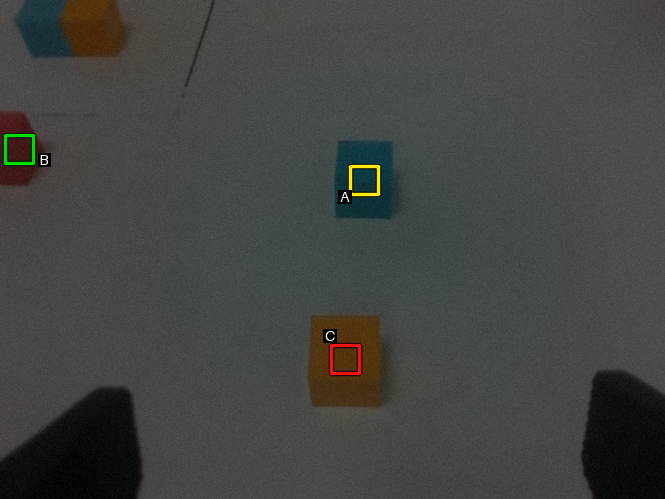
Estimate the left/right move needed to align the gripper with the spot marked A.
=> Right by 2.4 cm.
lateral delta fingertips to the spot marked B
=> Left by 19.8 cm.
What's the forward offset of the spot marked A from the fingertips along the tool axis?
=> 27.4 cm.
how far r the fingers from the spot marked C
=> 20.1 cm.
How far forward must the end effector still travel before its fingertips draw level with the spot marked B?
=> 31.6 cm.
